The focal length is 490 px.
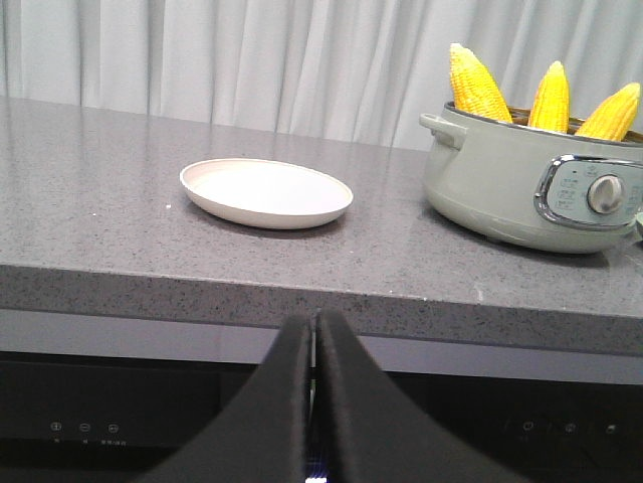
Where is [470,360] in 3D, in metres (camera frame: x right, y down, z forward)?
(0.151, 0.132, 0.472)

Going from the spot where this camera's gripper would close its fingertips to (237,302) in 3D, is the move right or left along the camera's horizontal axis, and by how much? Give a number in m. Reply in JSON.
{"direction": "left", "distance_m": 0.060}

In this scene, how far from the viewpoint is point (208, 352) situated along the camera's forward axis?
1.448 feet

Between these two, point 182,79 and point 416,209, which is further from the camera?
point 182,79

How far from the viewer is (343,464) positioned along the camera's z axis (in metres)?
0.067

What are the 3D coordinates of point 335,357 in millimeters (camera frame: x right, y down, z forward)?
(5, 26, 94)

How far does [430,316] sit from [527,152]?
0.210 metres

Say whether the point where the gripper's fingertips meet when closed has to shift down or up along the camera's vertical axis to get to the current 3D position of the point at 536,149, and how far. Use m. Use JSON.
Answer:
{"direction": "up", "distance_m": 0.102}

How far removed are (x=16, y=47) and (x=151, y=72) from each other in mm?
241

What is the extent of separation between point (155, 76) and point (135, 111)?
78 mm

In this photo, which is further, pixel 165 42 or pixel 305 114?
pixel 305 114

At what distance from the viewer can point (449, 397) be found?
487mm

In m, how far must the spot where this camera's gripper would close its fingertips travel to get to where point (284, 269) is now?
0.323

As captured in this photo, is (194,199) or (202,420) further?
(194,199)

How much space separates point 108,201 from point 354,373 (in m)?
0.501

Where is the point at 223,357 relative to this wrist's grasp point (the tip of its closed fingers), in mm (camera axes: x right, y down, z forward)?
(-76, 92, 325)

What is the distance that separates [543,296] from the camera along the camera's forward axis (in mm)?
466

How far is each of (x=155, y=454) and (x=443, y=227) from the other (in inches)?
15.53

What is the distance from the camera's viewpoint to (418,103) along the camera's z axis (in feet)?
3.342

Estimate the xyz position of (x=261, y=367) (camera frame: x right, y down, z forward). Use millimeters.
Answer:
(-9, 27, 91)

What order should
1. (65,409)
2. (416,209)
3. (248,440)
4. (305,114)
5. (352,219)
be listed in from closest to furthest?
(248,440) → (65,409) → (352,219) → (416,209) → (305,114)

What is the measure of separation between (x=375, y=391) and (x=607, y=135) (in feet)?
2.076

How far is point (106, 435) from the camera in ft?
1.515

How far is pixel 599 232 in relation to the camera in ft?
1.734

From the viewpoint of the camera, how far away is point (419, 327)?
441mm

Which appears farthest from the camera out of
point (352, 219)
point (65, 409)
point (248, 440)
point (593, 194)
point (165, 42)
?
point (165, 42)

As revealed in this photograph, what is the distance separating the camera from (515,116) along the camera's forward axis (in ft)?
2.328
